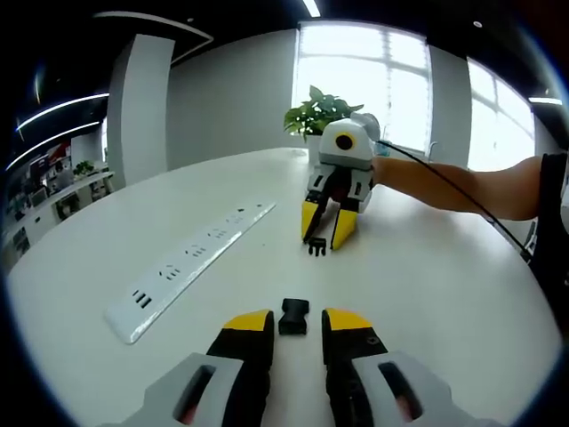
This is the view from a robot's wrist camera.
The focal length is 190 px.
The actual distance between the white round table seen at (444, 285) and the potted plant seen at (320, 116) is close to 2.6 feet.
Out of the potted plant seen at (320, 116) and the white round table seen at (444, 285), closest to the camera is the white round table.
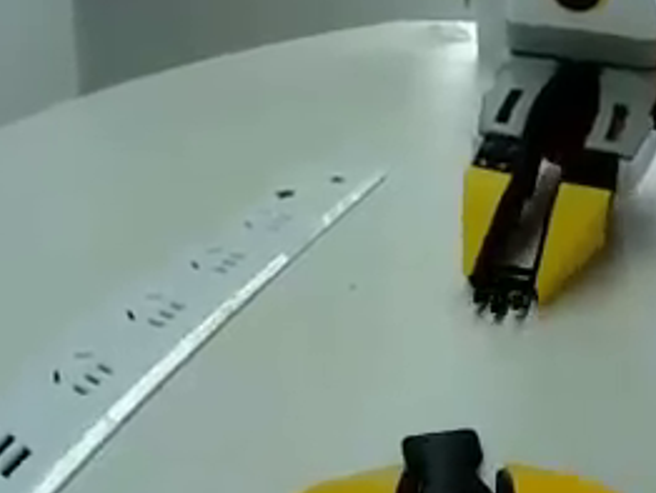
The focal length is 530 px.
The actual distance between the long white power strip seen at (133, 346) and the buckle seen at (444, 464) is close to 0.4 feet.
Out of the long white power strip seen at (133, 346) and the buckle seen at (444, 464), closest to the camera is the buckle.
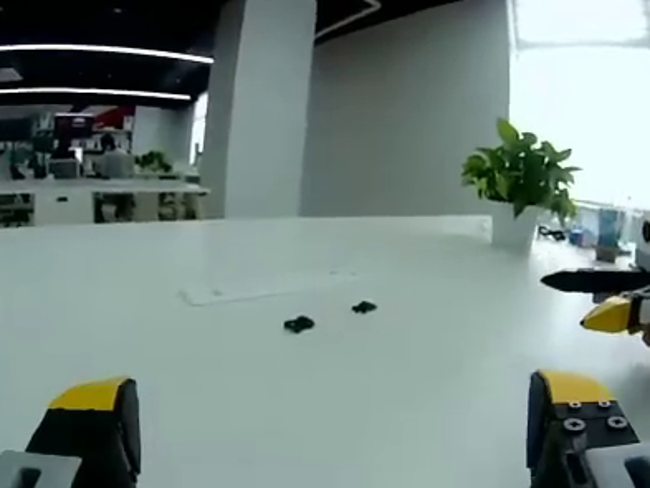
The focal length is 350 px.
The actual distance between pixel (315, 123) and the flat white sheet seen at (260, 285) is close to 12.1 feet.
Out of the potted plant seen at (520, 181) and the flat white sheet seen at (260, 285), closest to the camera is the flat white sheet.
